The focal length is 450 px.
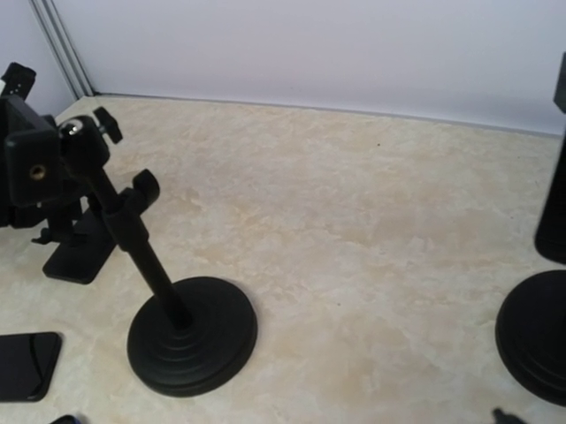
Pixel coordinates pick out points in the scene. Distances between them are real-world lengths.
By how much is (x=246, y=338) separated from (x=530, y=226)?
27.2cm

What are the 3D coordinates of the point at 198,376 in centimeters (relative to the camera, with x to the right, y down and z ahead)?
(-6.0, 12.3, 32.4)

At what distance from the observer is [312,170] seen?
0.51 m

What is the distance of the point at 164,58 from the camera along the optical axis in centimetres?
73.1

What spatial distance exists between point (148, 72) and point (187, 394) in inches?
24.21

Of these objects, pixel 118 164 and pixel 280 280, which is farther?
pixel 118 164

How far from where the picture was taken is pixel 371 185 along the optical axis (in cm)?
46.9

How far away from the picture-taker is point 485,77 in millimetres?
495

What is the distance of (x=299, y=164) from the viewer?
52.1cm

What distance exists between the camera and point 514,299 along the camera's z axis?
322 mm

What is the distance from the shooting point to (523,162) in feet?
1.46

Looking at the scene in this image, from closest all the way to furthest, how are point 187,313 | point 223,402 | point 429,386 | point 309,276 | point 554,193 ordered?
point 554,193, point 429,386, point 223,402, point 187,313, point 309,276

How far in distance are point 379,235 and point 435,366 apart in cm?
14.1

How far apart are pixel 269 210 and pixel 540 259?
26.6 centimetres

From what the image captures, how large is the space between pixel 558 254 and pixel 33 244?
0.54 meters

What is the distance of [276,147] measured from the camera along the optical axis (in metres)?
0.56

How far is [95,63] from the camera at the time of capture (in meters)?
0.83

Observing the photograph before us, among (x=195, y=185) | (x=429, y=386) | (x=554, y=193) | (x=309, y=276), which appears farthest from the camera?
(x=195, y=185)

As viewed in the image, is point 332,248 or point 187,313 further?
point 332,248

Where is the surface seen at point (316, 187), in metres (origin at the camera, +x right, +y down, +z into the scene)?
(0.040, -0.027, 0.484)

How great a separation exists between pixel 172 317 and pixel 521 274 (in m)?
0.29

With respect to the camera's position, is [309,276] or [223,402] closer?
[223,402]

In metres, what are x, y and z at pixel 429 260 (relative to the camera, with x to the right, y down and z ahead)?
(0.131, 0.042, 0.380)
